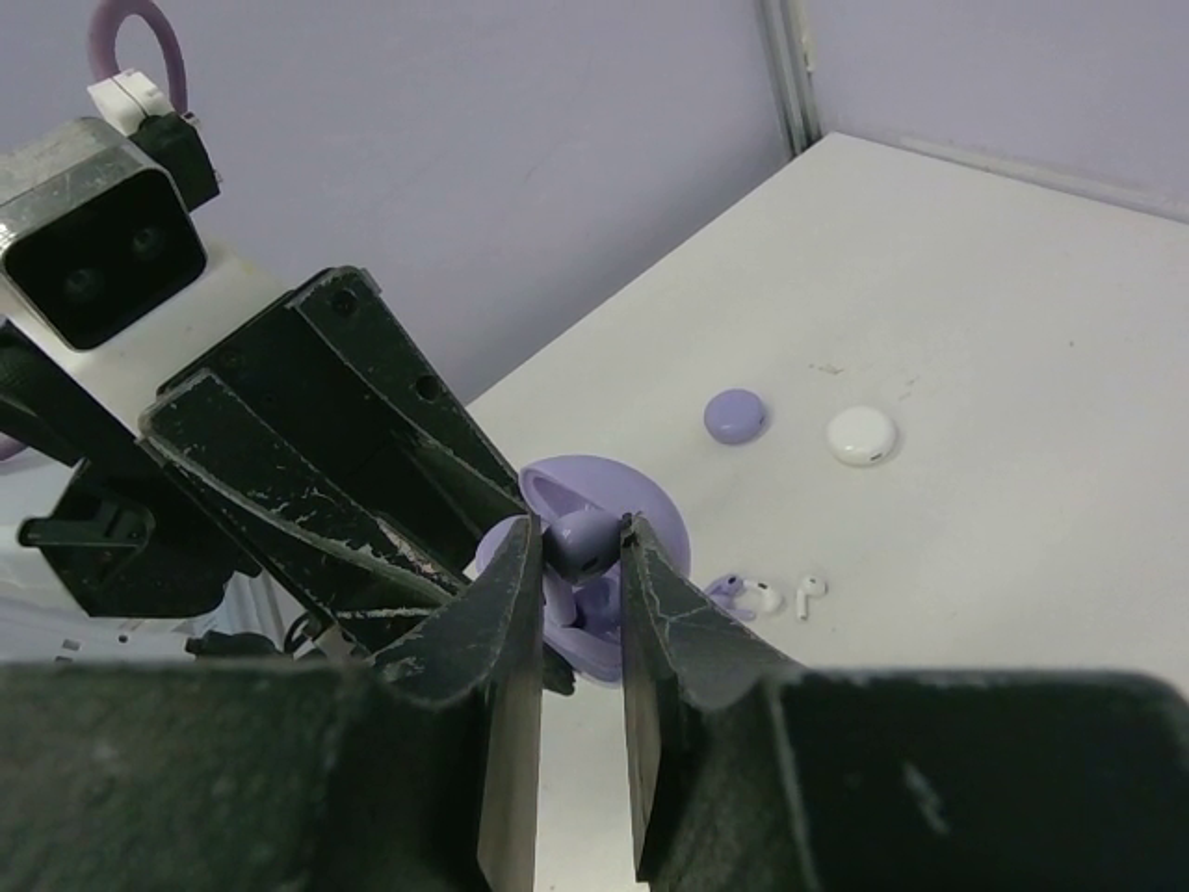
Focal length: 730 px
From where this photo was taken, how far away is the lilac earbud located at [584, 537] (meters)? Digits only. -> 0.142
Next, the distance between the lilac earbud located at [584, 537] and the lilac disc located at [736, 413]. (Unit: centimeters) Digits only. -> 46.4
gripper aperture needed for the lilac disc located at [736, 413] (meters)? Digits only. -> 0.049
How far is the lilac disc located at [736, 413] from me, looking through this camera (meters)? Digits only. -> 0.588
